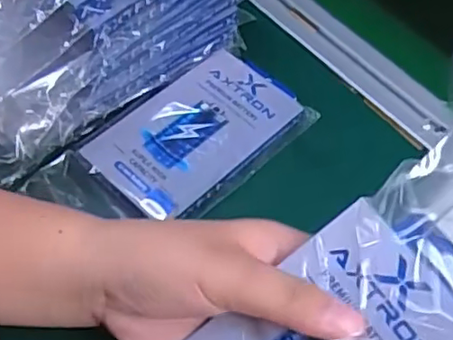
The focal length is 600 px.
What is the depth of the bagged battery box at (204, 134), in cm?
39.7
